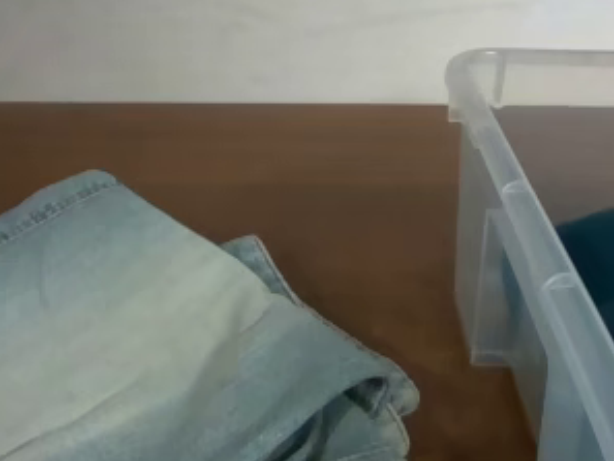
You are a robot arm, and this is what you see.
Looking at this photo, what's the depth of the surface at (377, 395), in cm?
25.2 centimeters
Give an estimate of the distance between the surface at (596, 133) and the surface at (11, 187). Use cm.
39.0 centimeters
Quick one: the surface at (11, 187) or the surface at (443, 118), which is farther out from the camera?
The surface at (443, 118)
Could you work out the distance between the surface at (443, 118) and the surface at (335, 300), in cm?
26.2 centimeters
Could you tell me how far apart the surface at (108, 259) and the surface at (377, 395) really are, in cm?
16.2 centimeters
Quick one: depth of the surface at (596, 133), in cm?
35.3 centimeters
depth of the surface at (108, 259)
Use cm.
34.2 centimeters
